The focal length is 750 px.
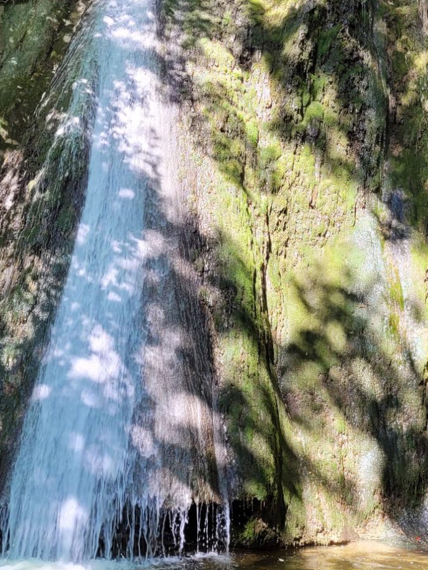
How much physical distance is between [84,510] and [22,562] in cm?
61

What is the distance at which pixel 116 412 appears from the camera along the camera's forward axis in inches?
252

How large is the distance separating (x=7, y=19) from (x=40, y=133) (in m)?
2.49

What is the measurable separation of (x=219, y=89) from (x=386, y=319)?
3.02 m

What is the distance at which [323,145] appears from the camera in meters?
7.85

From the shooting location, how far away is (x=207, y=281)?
7.13 meters

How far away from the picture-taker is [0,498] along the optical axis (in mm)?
6192

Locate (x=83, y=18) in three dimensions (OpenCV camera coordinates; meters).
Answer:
(-1.72, -3.52, 9.48)

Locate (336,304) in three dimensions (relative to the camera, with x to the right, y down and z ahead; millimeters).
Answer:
(1151, 176, 7377)

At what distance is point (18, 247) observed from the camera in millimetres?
7480

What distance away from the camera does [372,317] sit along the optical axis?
290 inches

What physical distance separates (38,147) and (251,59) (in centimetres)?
259

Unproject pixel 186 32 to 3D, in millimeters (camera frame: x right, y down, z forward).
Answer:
(-323, -2964, 8563)

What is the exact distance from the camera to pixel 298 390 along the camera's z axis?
7121 millimetres

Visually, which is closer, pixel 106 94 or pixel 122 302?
pixel 122 302

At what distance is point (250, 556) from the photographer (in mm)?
6325

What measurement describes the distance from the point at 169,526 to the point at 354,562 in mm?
1508

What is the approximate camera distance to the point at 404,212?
25.9ft

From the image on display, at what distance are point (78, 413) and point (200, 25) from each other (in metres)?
4.80

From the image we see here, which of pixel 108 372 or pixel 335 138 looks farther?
pixel 335 138

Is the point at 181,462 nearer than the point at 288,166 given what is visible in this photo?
Yes
